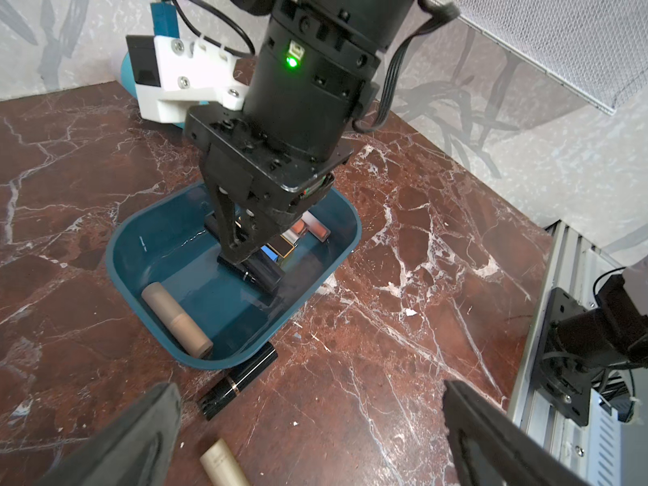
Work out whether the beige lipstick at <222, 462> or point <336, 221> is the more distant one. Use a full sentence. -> Measured from the camera, the farther of the beige lipstick at <222, 462> and point <336, 221> is point <336, 221>.
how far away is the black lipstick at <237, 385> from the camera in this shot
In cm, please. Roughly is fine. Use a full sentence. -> The z-distance from the camera to the black lipstick at <237, 385> is 24 centimeters.
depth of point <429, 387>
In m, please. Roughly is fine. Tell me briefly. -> Point <429, 387> has a depth from the camera of 0.32 meters.
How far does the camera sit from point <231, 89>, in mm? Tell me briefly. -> The distance from the camera to point <231, 89> is 146 millimeters.
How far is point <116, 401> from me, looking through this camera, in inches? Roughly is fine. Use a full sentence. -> The estimated depth of point <116, 401> from the camera is 9 inches.
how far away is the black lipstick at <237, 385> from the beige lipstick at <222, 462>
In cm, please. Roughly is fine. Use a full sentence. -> Taking depth into account, the beige lipstick at <222, 462> and the black lipstick at <237, 385> are 5 centimeters apart.
